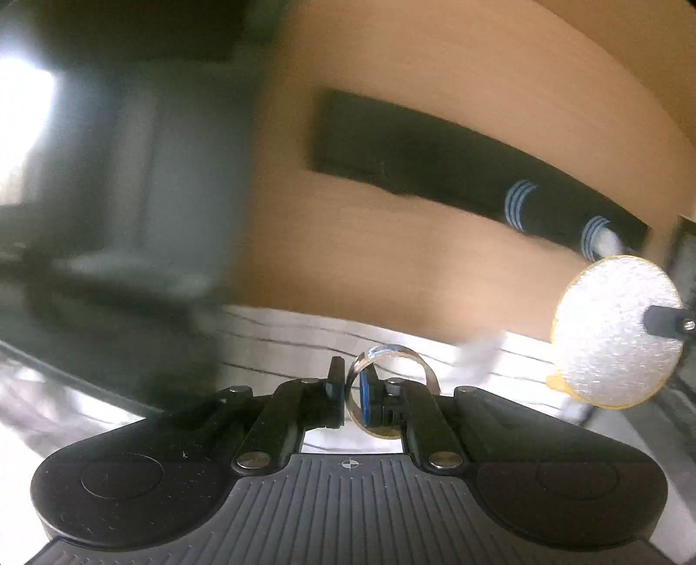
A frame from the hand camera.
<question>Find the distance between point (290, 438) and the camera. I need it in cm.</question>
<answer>About 7.1 centimetres</answer>
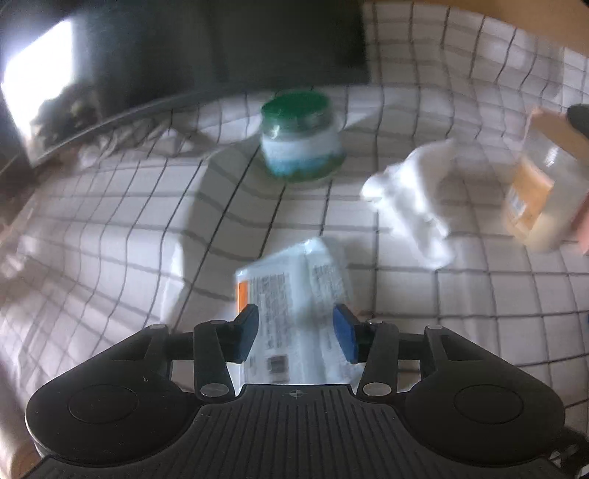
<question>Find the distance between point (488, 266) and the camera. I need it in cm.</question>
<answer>About 17.9 centimetres</answer>
